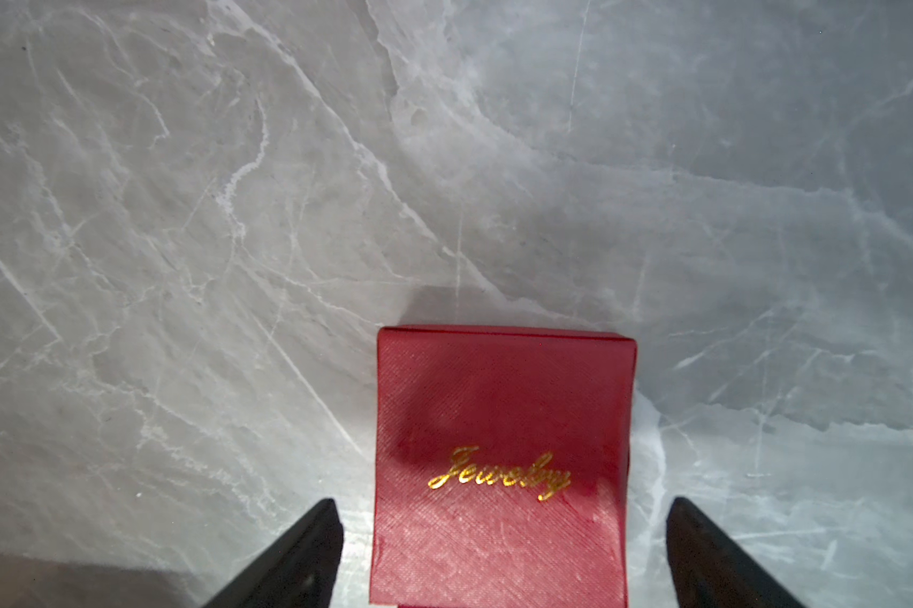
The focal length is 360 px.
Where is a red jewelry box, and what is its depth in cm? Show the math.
Location: (504, 406)
Edges: (375, 472), (626, 480)
Apparent span = sqrt((626 - 375)^2 + (480 - 472)^2) = 251 px
Real span: about 8.2 cm
Depth = focal length * real span / apparent span = 360 * 8.2 / 251 = 11.8 cm
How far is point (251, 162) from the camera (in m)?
0.14
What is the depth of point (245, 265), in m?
0.14
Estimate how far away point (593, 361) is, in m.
0.12
